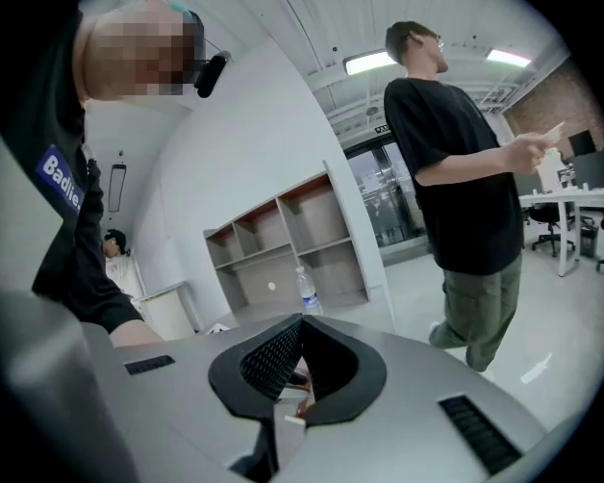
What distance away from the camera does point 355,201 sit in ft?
1.97

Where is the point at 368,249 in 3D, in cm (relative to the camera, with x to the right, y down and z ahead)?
(29.2, 3.6, 60.4)

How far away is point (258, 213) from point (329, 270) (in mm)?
443

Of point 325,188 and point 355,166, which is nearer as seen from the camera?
point 325,188

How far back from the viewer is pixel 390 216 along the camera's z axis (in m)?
2.65

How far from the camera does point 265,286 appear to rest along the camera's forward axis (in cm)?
79.6

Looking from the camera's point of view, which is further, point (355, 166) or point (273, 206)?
point (355, 166)

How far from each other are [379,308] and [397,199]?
112.95 inches

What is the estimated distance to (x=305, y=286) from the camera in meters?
0.51

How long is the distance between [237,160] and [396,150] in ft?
10.24

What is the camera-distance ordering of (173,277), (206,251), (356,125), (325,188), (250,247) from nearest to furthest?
(325,188), (250,247), (206,251), (173,277), (356,125)

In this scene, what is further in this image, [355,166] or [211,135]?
[355,166]

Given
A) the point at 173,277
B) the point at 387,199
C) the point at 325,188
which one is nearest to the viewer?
the point at 325,188

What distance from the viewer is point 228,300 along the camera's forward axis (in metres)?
0.77

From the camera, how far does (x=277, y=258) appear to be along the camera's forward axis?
747 millimetres

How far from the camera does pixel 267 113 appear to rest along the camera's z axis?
0.67 metres

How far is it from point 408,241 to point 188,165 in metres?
3.59

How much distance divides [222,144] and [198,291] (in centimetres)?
116.3

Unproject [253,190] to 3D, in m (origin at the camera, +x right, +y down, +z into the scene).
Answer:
(-0.266, -0.282, 0.753)

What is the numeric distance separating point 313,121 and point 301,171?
27.1 centimetres

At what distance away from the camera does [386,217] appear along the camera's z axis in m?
2.69

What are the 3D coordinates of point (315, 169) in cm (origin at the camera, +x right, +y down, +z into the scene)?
(6.4, -33.1, 63.2)

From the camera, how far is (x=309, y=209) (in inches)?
25.88
